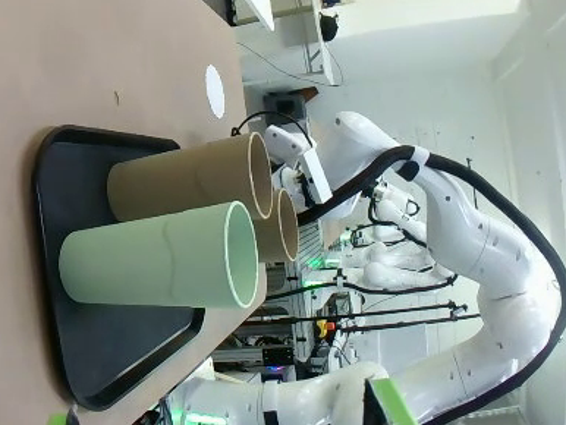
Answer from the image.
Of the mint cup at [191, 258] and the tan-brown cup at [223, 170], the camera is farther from the tan-brown cup.
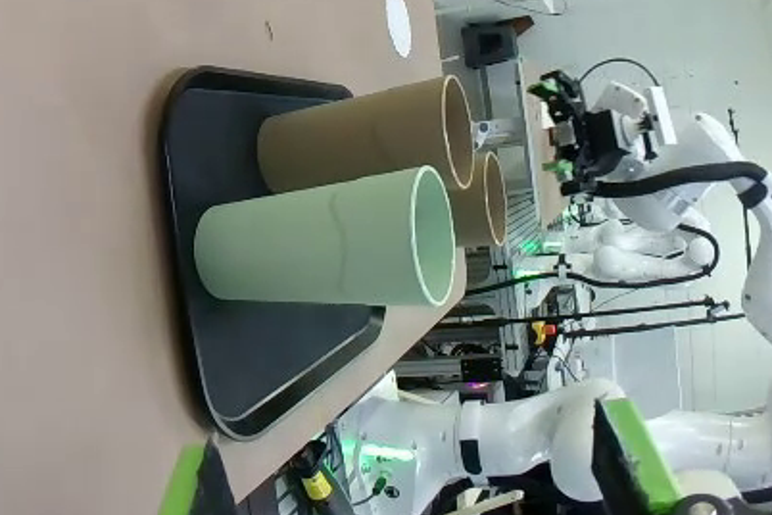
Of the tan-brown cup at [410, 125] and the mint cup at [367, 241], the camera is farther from the tan-brown cup.
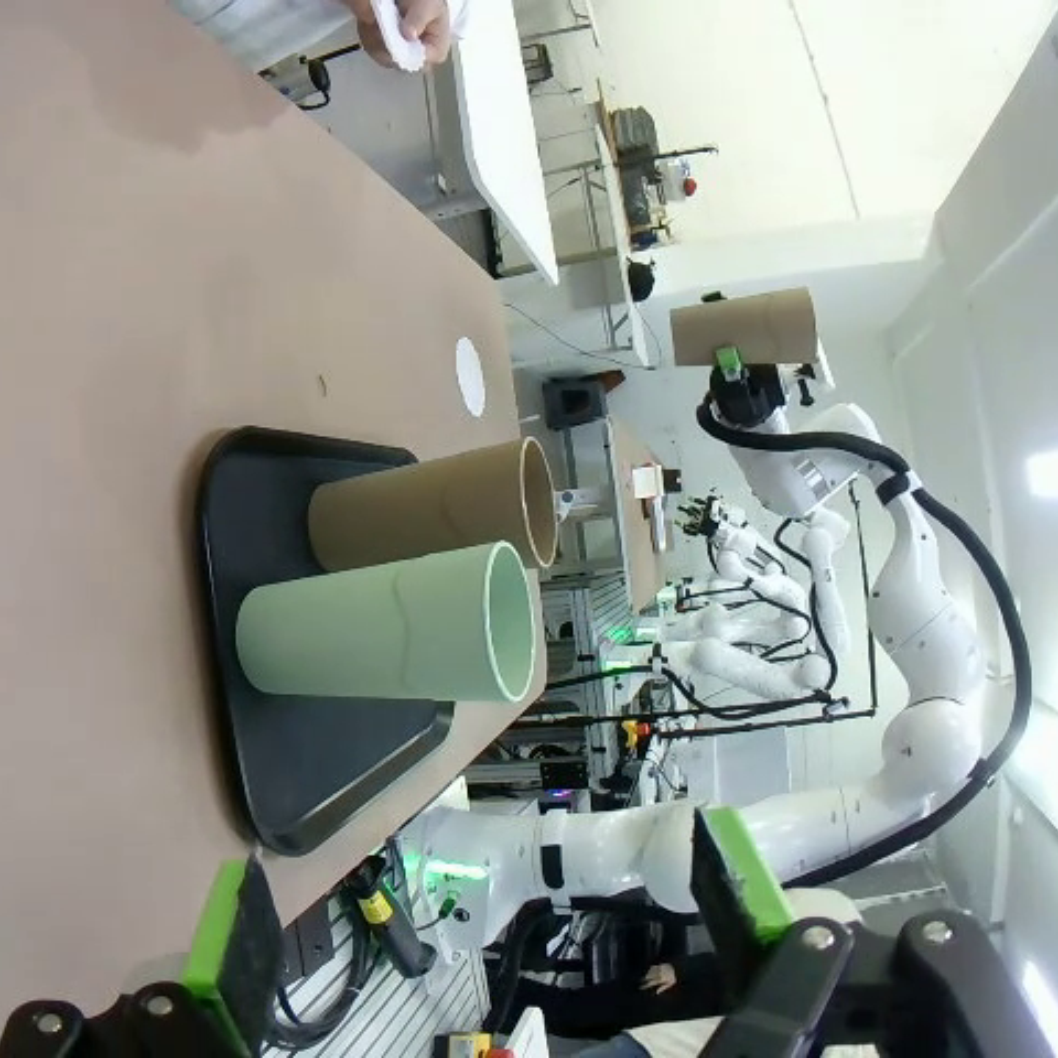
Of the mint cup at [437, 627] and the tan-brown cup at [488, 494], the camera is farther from the tan-brown cup.
